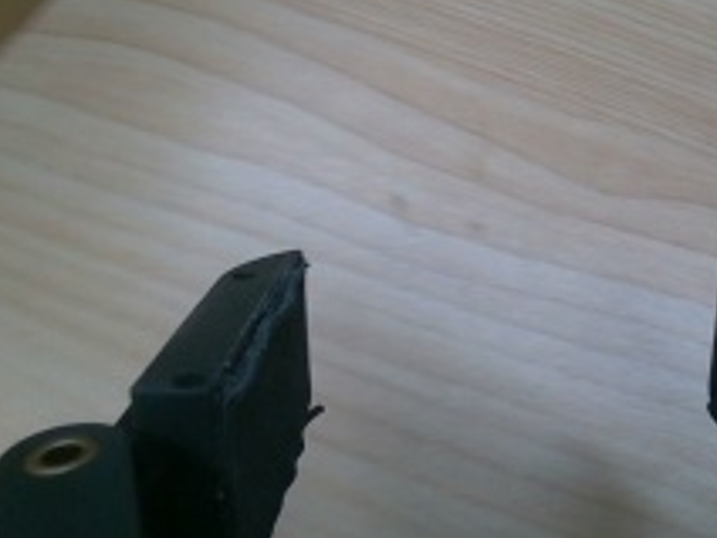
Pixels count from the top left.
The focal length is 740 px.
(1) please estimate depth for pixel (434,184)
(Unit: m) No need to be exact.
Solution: 0.15 m.
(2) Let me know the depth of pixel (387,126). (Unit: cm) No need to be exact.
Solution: 15 cm.
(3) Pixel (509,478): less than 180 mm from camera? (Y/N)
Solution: Y.
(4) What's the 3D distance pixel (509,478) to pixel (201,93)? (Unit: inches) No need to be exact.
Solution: 4 in.
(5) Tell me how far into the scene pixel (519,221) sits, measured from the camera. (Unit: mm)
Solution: 143 mm.
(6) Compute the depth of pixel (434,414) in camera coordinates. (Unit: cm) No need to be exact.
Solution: 13 cm.
